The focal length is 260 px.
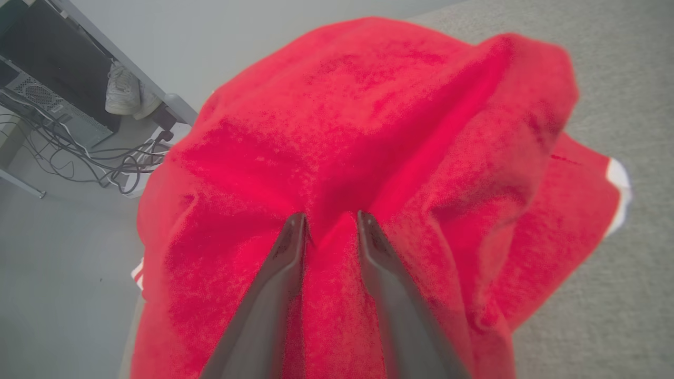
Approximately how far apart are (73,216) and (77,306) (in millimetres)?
403

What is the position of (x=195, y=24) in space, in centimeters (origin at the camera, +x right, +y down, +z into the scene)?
(-25.6, -31.9, 44.9)

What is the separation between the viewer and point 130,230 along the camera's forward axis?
80.8 cm

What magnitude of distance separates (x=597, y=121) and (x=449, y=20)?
0.152 m

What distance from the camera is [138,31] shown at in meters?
0.453

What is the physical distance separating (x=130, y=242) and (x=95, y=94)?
21.85 inches

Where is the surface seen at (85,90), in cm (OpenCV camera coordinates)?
(-86.1, -37.9, 83.2)

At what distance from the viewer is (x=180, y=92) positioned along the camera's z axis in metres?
0.577

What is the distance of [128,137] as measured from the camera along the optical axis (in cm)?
98.2

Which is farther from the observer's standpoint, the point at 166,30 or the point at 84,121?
the point at 84,121

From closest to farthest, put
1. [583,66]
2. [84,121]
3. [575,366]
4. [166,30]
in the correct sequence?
1. [575,366]
2. [583,66]
3. [166,30]
4. [84,121]

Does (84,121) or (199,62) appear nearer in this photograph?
(199,62)

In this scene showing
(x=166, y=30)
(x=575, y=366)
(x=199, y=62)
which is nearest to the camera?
(x=575, y=366)

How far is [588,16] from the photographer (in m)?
0.174

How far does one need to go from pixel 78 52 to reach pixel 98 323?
902 mm

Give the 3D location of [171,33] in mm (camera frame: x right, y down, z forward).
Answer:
(-307, -311, 461)

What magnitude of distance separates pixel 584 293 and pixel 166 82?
0.721 metres

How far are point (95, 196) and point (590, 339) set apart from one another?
52.56 inches

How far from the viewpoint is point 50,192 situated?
1.064 m

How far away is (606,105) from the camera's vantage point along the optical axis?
0.136 meters

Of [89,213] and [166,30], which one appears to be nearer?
[166,30]

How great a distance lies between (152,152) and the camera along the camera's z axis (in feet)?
2.874

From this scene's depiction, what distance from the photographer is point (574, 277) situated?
0.354 feet
